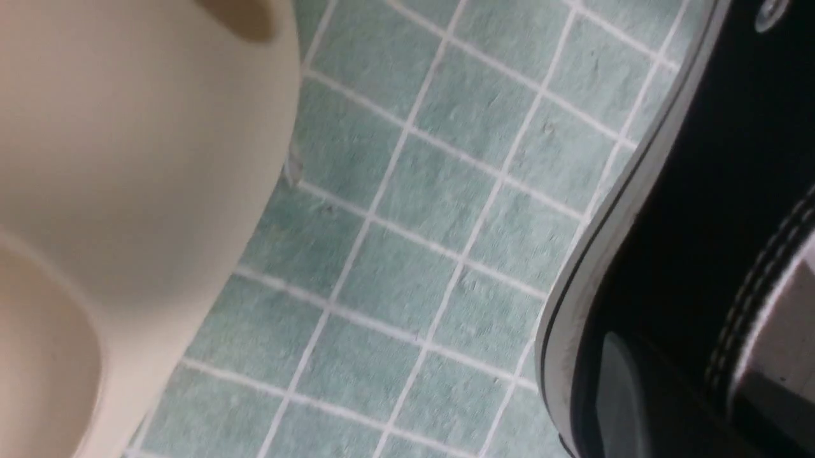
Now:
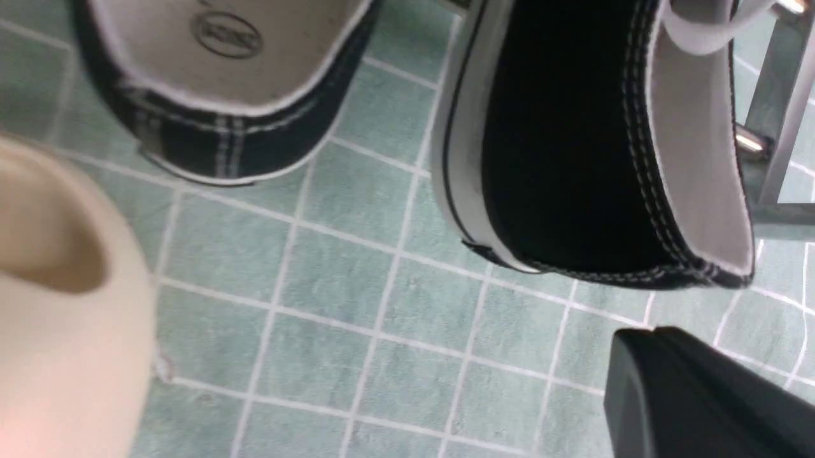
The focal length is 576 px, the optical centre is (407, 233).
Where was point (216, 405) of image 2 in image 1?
[336, 219]
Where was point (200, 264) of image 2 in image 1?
[346, 63]
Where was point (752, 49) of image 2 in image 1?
out of view
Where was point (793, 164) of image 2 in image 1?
out of view
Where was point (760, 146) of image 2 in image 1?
out of view
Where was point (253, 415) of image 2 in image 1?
[368, 238]
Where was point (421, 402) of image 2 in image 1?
[532, 261]
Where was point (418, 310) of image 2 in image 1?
[547, 165]
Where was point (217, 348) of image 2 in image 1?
[347, 157]
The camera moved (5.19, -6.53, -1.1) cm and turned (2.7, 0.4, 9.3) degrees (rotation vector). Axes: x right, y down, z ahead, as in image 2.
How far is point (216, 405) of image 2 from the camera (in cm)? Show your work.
Match in image 1: (336, 219)
Lens distortion: small
Without the rotation = (336, 219) rotated by (-2.7, -0.4, -9.3) degrees = (333, 258)
Disparity in y = 258 - 405 = -147 px
Pixels from centre = 258 - 233 = 25 px
Depth = (focal length * move down - pixels from centre * move ahead) / disparity = (576 * (-6.53) - 25 * (-1.1)) / (-147) = (-3761.28 - (-27.5)) / (-147) = -3733.78 / (-147) = 25.4 cm
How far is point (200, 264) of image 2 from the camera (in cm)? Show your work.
Match in image 1: (346, 63)
Lens distortion: small
Without the rotation = (346, 63) rotated by (-2.7, -0.4, -9.3) degrees = (319, 104)
Disparity in y = 104 - 264 = -160 px
Pixels from centre = 104 - 233 = -129 px
Depth = (focal length * move down - pixels from centre * move ahead) / disparity = (576 * (-6.53) - (-129) * (-1.1)) / (-160) = (-3761.28 - 141.9) / (-160) = -3903.18 / (-160) = 24.4 cm
